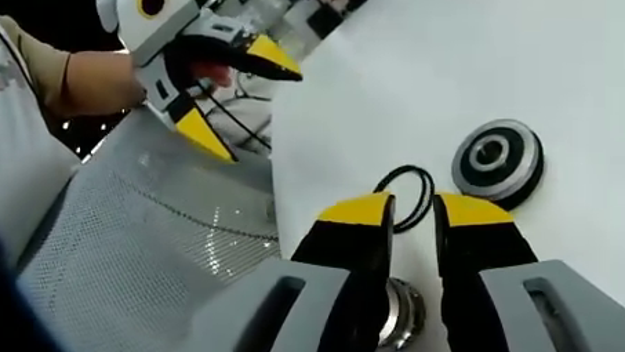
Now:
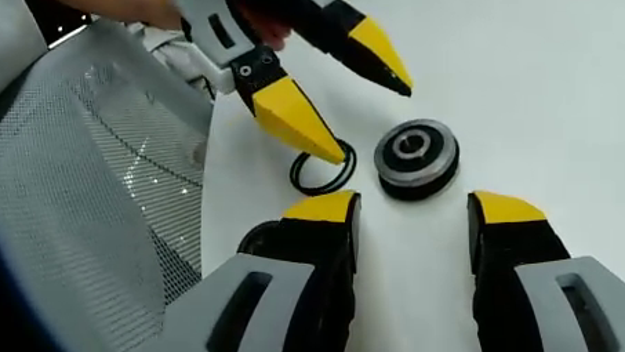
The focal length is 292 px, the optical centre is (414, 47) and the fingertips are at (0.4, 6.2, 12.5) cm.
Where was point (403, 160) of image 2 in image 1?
[485, 173]
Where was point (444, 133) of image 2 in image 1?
[521, 130]
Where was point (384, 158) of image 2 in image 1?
[463, 174]
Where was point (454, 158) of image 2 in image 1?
[538, 156]
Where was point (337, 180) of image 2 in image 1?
[418, 208]
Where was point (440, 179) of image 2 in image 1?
[529, 183]
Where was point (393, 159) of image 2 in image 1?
[474, 174]
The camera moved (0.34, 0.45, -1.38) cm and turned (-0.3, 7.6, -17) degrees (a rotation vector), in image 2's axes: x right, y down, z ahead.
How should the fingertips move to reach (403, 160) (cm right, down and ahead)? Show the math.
In image 1: (485, 173)
Lens distortion: too large to triangulate
Depth by eye ≈ 13.4 cm
Right of the camera ≈ -0.5 cm
Down from the camera ≈ 5.5 cm
Offset = (right, down, depth) − fingertips = (-0.5, 5.5, 13.4) − (0.4, 6.2, 12.5) = (-0.9, -0.7, 0.9) cm
Is that point where the fingertips would close? maybe
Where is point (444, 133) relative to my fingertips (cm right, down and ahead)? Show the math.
In image 1: (521, 130)
Lens distortion: too large to triangulate
Depth by eye ≈ 14.3 cm
Right of the camera = (x − centre x) × depth ÷ focal length = (444 − 414) × 14.3 ÷ 292 = 1.5 cm
Down from the camera = (y − centre y) × depth ÷ focal length = (133 − 47) × 14.3 ÷ 292 = 4.2 cm
Offset = (right, down, depth) − fingertips = (1.5, 4.2, 14.3) − (0.4, 6.2, 12.5) = (1.1, -2.0, 1.8) cm
Is that point where the fingertips would close? no
